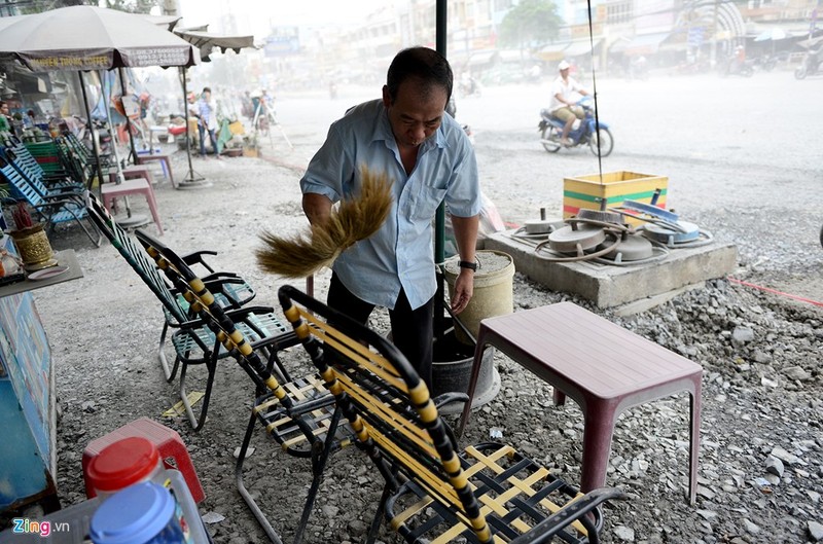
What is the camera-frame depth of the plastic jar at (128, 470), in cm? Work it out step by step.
Edges: (86, 478), (158, 450)
True size parallel to the image plane: about 13.8 cm
Size in the image = sqrt((158 - 86)^2 + (478 - 450)^2) = 77 px
Focal length: about 540 px
Depth = focal length * true size / size in the image = 540 * 13.8 / 77 = 96.8 cm
